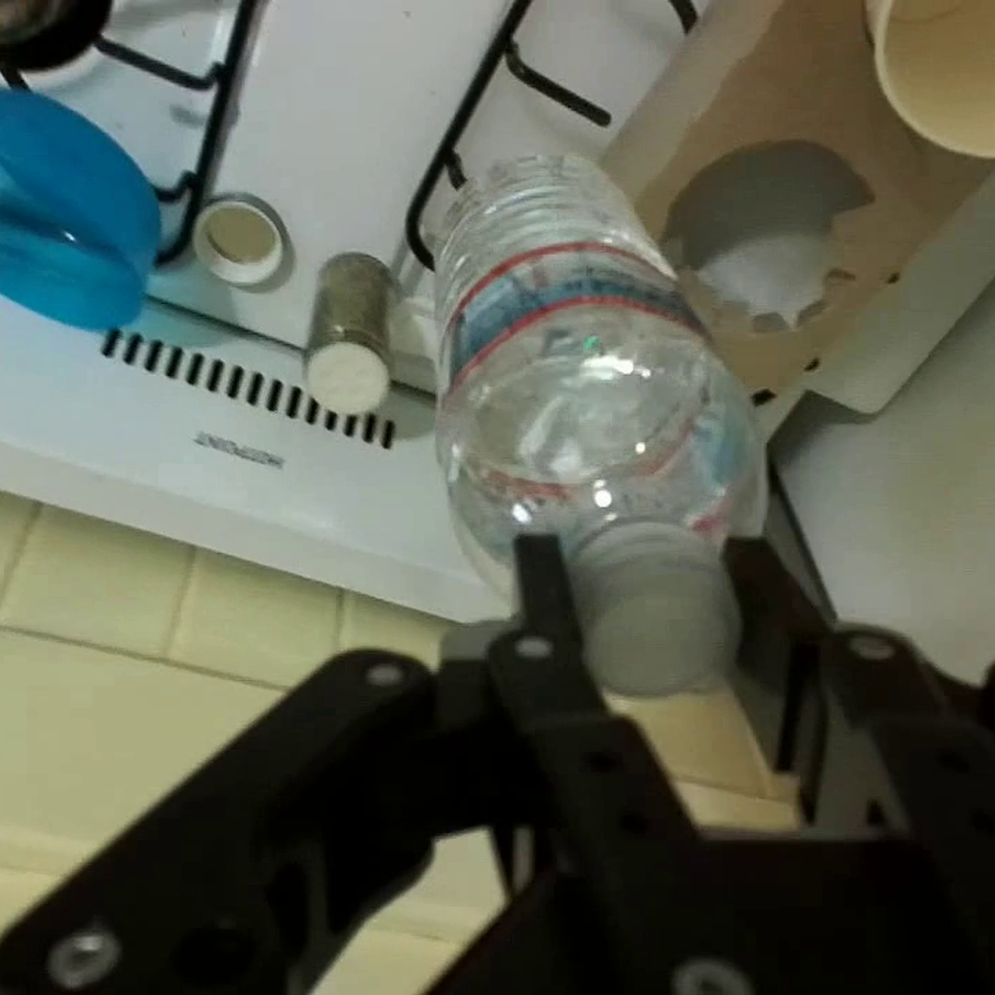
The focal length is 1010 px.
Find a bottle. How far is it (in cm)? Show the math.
Pixel: (596, 433)
Edge pixels: (441, 459), (746, 393)
Apparent size = √((746 − 441)² + (459 − 393)²) = 312 px
Physical size ≈ 5.9 cm
Distance = focal length × physical size / apparent size = 1010 × 5.9 / 312 = 19.1 cm
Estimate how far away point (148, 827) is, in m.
0.09
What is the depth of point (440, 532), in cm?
54.8
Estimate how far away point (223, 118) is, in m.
0.49
